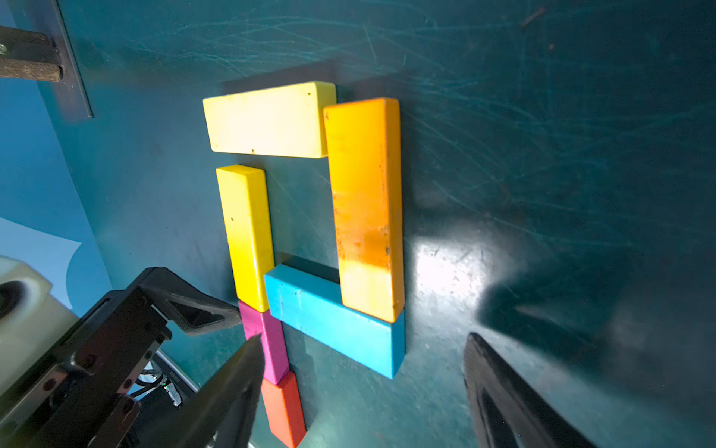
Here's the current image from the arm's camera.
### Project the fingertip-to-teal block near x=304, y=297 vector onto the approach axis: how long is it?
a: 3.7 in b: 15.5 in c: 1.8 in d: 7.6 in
c

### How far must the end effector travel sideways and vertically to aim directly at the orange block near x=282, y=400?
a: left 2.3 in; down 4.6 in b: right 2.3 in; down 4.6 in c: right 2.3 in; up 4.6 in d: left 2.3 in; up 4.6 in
a

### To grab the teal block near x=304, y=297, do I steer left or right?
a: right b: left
b

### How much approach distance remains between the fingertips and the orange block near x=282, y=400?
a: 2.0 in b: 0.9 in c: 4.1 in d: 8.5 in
a

